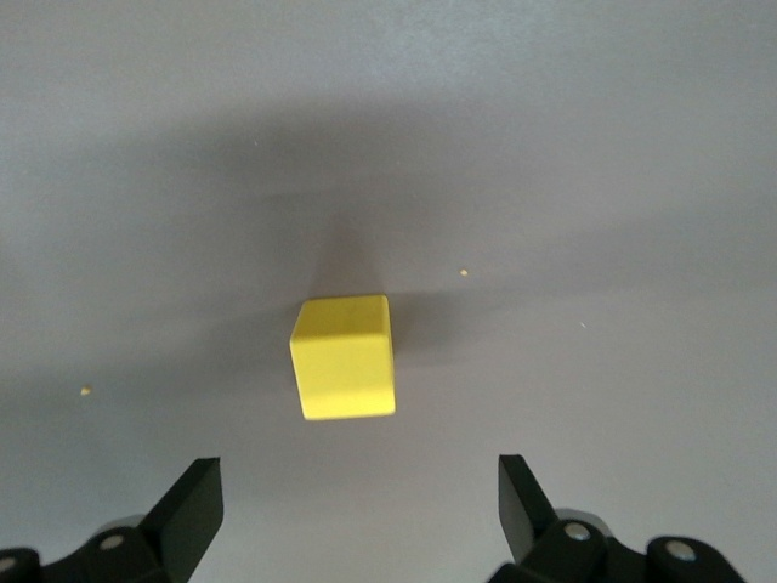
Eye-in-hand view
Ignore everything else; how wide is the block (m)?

My estimate is 0.053 metres.

